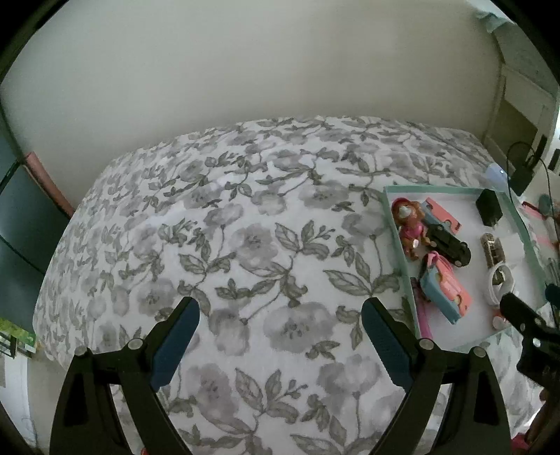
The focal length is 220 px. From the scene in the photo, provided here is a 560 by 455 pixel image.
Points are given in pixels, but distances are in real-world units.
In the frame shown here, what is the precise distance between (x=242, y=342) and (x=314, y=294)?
9.8 cm

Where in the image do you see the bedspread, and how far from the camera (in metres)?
(228, 228), 0.313 metres

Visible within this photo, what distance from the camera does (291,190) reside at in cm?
33.3

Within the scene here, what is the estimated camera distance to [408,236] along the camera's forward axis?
0.225 metres

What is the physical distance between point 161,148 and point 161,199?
10.23 inches

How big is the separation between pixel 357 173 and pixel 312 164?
0.081m

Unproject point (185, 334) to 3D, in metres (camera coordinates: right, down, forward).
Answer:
(-0.045, 0.045, 0.090)

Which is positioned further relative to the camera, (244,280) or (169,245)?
(169,245)

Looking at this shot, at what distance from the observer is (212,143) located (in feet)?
1.547

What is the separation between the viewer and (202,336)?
228 millimetres

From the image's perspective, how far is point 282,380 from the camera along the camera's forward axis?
190 millimetres

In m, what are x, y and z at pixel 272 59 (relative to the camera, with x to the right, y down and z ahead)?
(-0.016, -0.441, 0.386)

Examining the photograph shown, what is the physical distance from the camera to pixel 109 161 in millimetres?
657

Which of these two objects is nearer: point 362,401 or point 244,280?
point 362,401

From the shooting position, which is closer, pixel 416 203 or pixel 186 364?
pixel 186 364

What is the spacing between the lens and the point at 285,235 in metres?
0.289

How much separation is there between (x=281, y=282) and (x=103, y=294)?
0.322 meters

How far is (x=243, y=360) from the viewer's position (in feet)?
0.681
